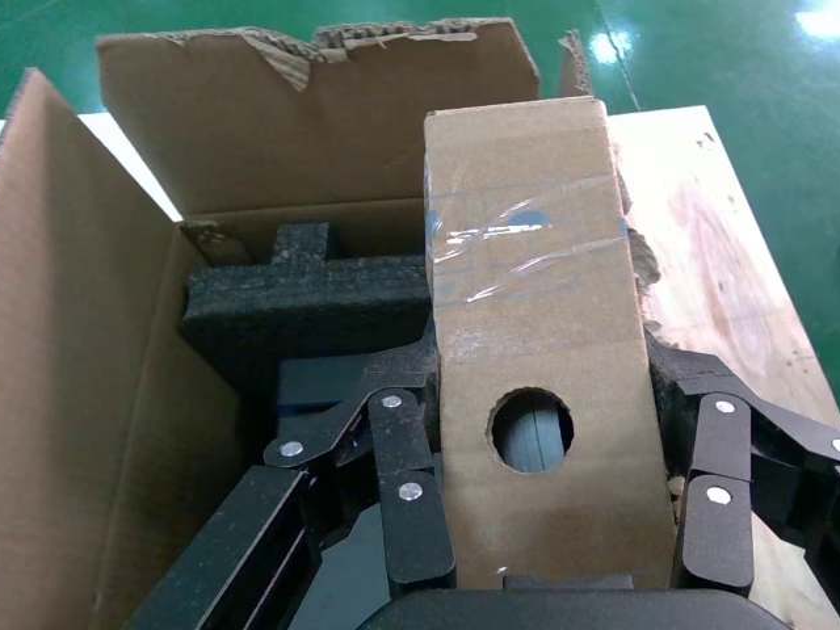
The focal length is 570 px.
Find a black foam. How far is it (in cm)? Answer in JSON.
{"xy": [295, 297], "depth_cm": 39.9}
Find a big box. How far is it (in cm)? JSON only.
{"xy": [72, 395], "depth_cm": 30.0}
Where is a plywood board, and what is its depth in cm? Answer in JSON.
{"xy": [715, 250], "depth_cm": 109.5}
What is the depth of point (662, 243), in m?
1.09
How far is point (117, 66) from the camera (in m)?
0.32
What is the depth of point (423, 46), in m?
0.32
